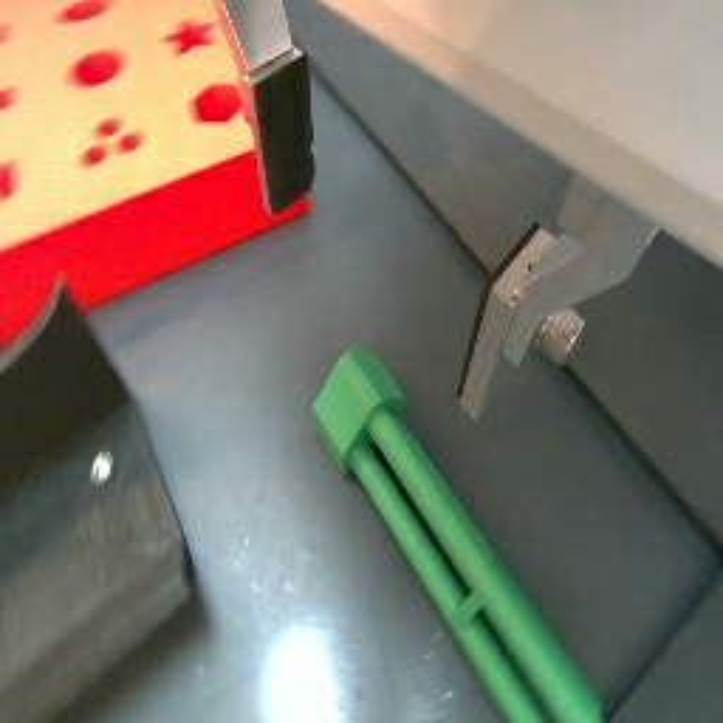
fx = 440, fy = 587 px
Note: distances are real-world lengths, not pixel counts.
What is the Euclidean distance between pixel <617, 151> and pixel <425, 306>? 208 mm
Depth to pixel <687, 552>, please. 205 mm
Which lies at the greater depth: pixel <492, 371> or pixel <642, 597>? pixel <642, 597>
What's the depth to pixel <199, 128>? 267 mm
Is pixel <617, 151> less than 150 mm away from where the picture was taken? yes
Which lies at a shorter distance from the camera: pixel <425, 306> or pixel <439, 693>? pixel <439, 693>
